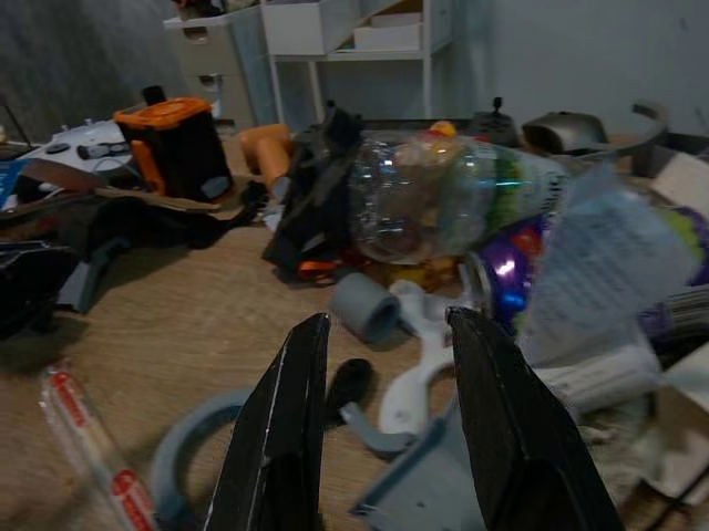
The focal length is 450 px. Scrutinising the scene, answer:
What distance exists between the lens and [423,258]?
0.806ft

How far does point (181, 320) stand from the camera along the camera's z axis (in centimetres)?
29.9

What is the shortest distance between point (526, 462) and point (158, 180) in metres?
0.41

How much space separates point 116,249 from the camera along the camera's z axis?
358 mm

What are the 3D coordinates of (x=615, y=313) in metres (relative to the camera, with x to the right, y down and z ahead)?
(0.096, 0.020, 0.165)

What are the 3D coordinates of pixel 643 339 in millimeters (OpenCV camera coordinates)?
(112, 31, 173)

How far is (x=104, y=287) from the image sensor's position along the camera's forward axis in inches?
13.33

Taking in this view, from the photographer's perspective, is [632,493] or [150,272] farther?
[150,272]

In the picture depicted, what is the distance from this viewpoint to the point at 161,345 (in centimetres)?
28.1

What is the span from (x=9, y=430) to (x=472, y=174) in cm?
27.8

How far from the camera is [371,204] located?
0.789 feet

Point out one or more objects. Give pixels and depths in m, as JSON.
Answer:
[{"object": "bottle", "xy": [442, 198], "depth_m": 0.231}]

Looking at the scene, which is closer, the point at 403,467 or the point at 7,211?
the point at 403,467

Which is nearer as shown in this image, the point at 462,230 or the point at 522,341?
the point at 522,341

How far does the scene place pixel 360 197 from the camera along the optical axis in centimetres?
24.5

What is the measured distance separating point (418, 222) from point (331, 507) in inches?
5.46

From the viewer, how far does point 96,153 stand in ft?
1.72

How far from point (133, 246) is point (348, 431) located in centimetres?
25.8
